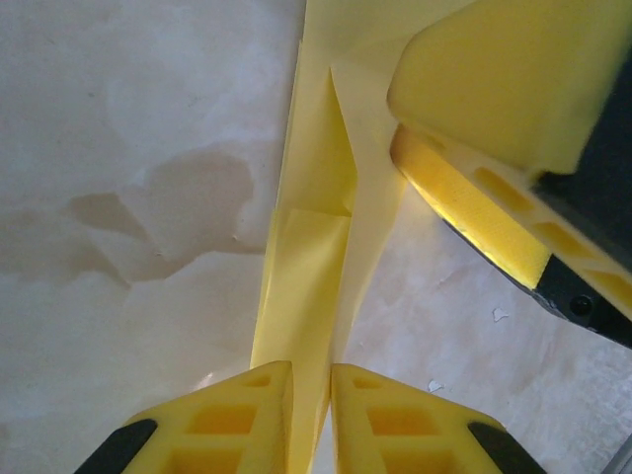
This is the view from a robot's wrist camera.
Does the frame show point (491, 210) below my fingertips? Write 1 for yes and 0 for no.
0
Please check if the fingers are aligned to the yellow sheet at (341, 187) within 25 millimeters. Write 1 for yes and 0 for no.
0
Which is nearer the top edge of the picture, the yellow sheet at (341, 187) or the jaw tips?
the yellow sheet at (341, 187)
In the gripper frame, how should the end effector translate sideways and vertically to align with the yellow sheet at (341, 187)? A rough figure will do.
1 centimeter to the right, 4 centimeters up
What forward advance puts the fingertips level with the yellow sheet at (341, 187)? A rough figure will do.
~4 centimeters
